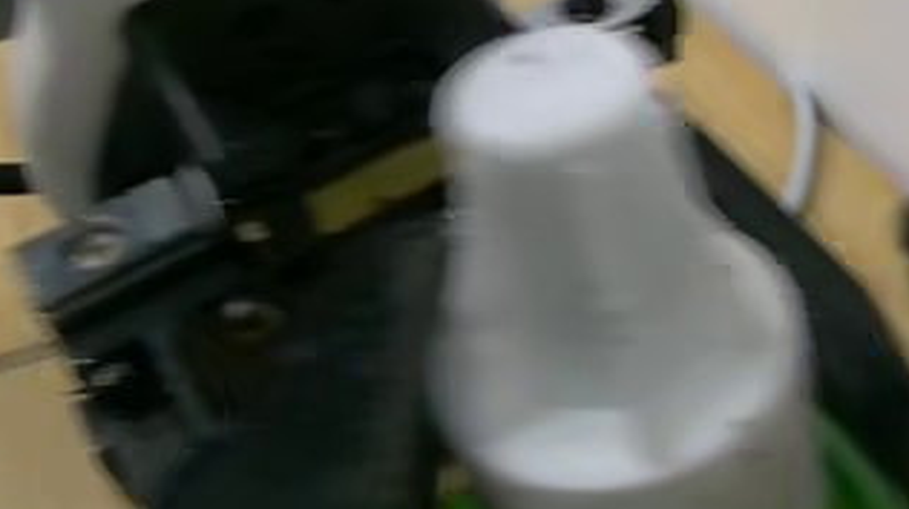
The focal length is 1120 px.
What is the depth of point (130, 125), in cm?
12.5
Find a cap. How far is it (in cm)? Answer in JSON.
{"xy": [594, 297], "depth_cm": 7.3}
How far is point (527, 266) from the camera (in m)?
0.073
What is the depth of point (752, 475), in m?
0.076
